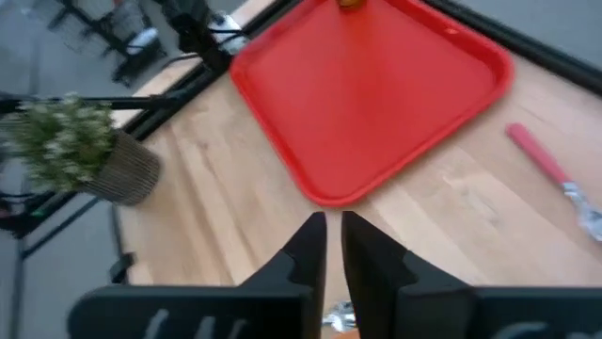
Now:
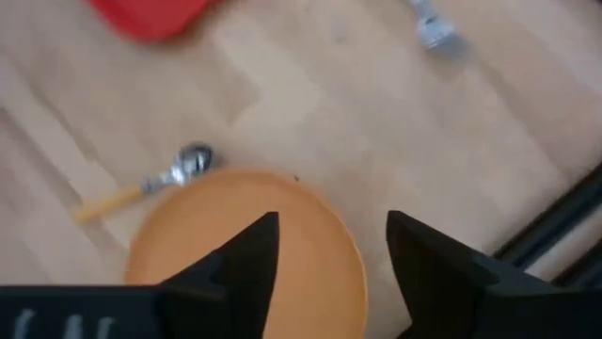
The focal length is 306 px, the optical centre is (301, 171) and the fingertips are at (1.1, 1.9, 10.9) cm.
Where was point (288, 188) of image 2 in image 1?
out of view
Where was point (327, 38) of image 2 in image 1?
[482, 220]
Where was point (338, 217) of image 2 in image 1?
out of view
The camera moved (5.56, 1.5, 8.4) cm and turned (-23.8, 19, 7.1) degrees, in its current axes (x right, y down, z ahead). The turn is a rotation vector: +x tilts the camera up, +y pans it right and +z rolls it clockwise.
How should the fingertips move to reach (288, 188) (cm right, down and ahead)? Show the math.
Same point in image 1: out of view, so can't triangulate
Estimated depth: about 31.6 cm
Right of the camera = (x - centre x) * depth / focal length = (288 - 301) * 31.6 / 306 = -1.3 cm
Down from the camera = (y - centre y) * depth / focal length = (188 - 171) * 31.6 / 306 = 1.8 cm
From the fingertips = (right, down, depth) - fingertips = (-1.3, 1.8, 31.6) - (1.1, 1.9, 10.9) = (-2.4, -0.1, 20.7) cm
Between the fingers? no
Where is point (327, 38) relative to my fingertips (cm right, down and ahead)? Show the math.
Same point in image 1: (482, 220)
Lens distortion: small
Without the rotation = (482, 220) rotated by (23.8, -19, -7.1) degrees = (363, 77)
Shift in y = 77 - 38 = 39 px
Pixels from centre = 77 - 171 = -94 px
Depth = (focal length * move down - pixels from centre * move ahead) / shift = (306 * 1.5 - (-94) * 8.4) / 39 = (459 - (-789.6)) / 39 = 1248.6 / 39 = 32.0 cm
Right of the camera: about 2.8 cm
Down from the camera: about -14.1 cm
From the fingertips = (right, down, depth) - fingertips = (2.8, -14.1, 32.0) - (1.1, 1.9, 10.9) = (1.7, -16.0, 21.1) cm
Between the fingers? no
